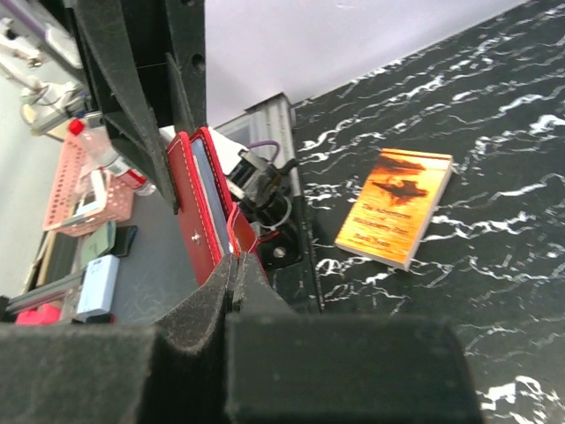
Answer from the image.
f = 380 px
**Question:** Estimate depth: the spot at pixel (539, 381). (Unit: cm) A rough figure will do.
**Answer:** 40 cm

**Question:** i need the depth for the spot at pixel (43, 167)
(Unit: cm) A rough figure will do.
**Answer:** 250 cm

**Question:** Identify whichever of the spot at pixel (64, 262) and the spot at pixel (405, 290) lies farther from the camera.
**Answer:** the spot at pixel (64, 262)

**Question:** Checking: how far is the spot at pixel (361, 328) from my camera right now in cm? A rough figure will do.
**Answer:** 3 cm

